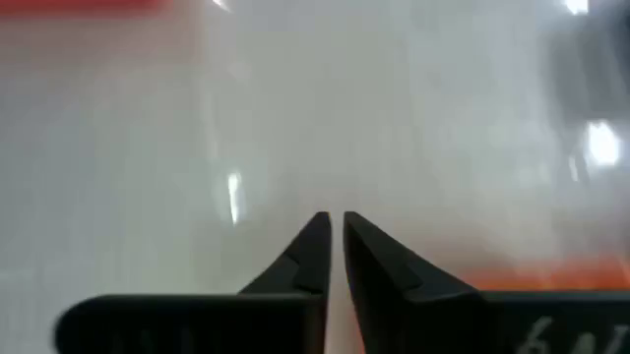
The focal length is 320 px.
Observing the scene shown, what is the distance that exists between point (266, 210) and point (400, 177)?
0.10 m

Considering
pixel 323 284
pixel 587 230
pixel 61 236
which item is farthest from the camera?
pixel 587 230

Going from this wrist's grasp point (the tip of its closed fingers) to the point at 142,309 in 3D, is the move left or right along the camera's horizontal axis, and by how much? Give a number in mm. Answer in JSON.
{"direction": "left", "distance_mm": 29}

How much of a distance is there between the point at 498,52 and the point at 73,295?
353 mm

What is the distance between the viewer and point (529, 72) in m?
0.26

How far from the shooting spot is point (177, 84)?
0.23 meters

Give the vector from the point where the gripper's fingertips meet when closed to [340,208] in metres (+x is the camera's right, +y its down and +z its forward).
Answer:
(0.009, 0.003, 0.116)

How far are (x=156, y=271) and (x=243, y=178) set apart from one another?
83mm

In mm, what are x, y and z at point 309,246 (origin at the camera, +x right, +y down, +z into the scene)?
(-1, 16, 78)

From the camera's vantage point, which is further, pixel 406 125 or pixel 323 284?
pixel 406 125

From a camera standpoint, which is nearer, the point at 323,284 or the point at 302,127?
the point at 323,284

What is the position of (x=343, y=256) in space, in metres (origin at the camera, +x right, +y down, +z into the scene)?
(0.021, 0.054, 0.221)

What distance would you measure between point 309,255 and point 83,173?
209 mm

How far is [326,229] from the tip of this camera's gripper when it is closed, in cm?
2.2

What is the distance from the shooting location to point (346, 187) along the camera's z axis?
0.748ft

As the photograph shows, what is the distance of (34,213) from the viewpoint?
0.21 metres

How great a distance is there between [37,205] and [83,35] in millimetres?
121

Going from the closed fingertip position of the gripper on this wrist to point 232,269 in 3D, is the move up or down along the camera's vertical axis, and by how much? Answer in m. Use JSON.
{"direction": "down", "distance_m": 0.043}

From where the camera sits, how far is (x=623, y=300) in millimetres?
35

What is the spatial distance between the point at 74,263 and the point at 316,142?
7.02 inches

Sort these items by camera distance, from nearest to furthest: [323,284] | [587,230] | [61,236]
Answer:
1. [323,284]
2. [61,236]
3. [587,230]

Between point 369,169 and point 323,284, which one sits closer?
point 323,284

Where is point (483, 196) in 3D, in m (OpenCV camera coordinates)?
(0.128, 0.013, 0.237)

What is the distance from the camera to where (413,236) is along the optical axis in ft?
0.75

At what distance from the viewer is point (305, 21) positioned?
0.24 meters

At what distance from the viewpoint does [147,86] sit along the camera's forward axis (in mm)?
225

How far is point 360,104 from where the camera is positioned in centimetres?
23.7
